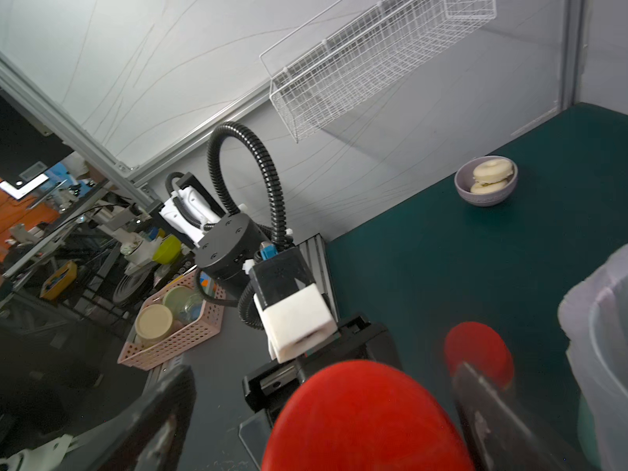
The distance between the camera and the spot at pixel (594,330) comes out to 17.0 cm.
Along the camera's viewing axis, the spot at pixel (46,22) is 48.1 cm out.
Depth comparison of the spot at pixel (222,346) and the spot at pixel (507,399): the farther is the spot at pixel (222,346).
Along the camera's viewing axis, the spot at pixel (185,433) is 9.7 cm out.
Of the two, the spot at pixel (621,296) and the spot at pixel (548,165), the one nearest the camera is the spot at pixel (621,296).
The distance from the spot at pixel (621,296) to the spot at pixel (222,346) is 73.1 cm.
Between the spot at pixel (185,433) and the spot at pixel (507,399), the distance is 10.5 cm.
